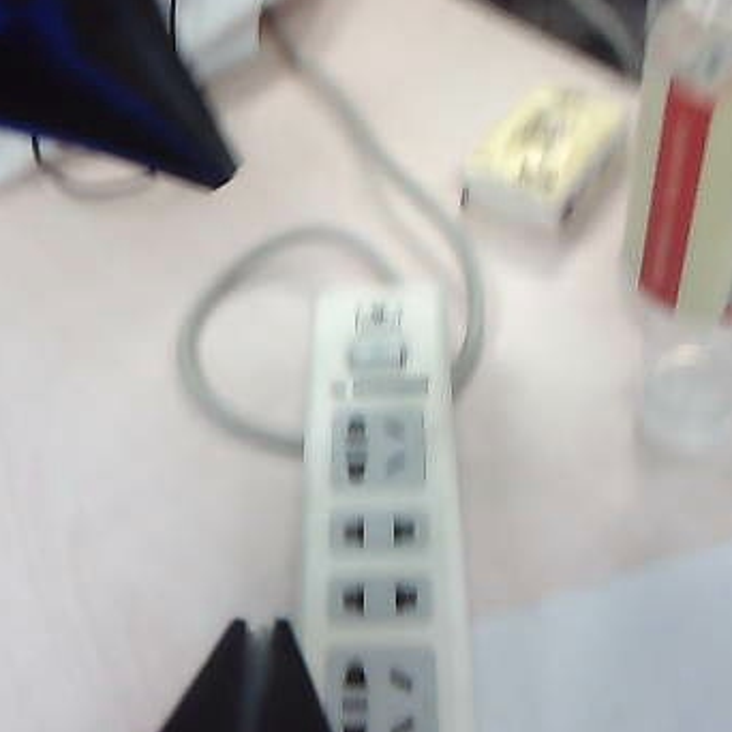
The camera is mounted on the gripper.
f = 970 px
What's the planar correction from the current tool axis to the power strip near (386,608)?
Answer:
Right: 0.018 meters, then down: 0.183 meters
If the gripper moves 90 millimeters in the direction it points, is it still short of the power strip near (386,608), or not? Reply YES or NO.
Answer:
YES
